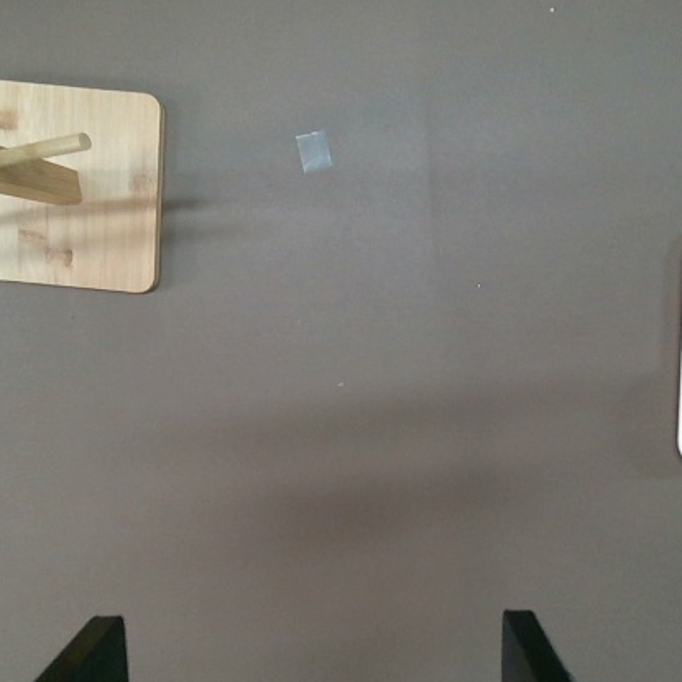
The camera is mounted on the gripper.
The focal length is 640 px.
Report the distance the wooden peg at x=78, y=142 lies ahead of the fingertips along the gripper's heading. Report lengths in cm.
22.0
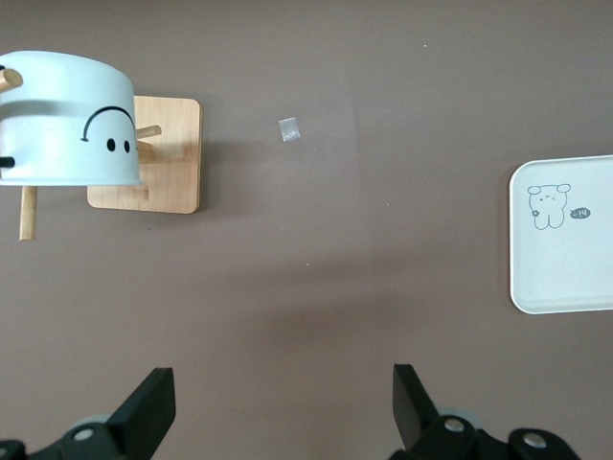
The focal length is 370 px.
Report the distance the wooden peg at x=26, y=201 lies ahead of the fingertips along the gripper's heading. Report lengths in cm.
14.6
